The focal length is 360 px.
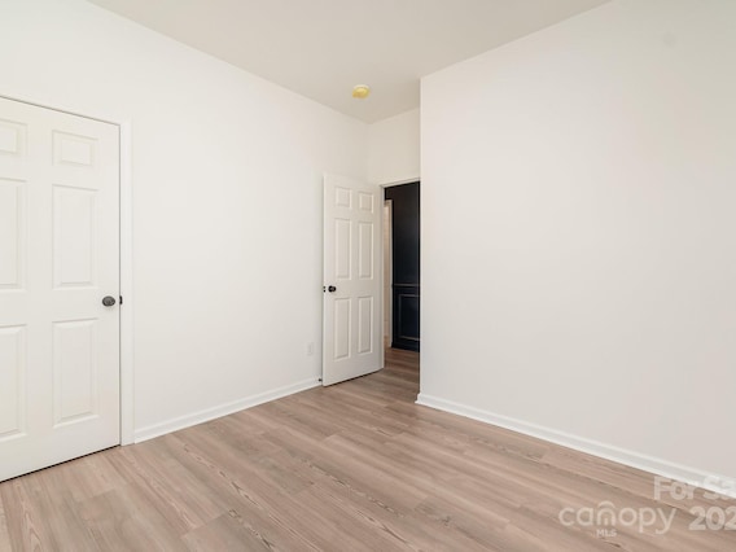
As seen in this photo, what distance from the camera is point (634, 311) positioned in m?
2.15

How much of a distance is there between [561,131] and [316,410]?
9.06 ft

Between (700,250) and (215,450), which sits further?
(215,450)

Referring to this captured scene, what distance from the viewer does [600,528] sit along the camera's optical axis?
5.27 ft

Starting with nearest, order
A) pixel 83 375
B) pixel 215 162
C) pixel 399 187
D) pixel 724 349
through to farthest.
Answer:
pixel 724 349 → pixel 83 375 → pixel 215 162 → pixel 399 187

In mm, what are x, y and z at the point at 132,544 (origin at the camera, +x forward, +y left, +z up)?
(1534, 986, -1128)

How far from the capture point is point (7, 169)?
78.9 inches

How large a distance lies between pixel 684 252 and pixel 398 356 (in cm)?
347

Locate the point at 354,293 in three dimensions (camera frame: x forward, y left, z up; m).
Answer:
(3.86, 0.14, -0.19)

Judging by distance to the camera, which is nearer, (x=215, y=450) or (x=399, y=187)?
(x=215, y=450)

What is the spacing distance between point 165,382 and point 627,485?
2955mm

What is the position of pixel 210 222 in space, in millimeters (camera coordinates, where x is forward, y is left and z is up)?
(2862, 1236, 424)

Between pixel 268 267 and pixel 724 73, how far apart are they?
3250 millimetres

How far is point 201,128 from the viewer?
280cm

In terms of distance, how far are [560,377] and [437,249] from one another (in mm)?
1324

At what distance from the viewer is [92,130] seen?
2.29 metres

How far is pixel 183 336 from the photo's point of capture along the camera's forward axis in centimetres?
271

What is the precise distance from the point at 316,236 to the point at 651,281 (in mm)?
2713

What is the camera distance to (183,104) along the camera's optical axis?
106 inches

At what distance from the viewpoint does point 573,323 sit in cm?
238

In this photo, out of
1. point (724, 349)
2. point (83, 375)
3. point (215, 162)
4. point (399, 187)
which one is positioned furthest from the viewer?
point (399, 187)

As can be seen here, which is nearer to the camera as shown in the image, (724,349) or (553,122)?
(724,349)

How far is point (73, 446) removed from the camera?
7.30 ft
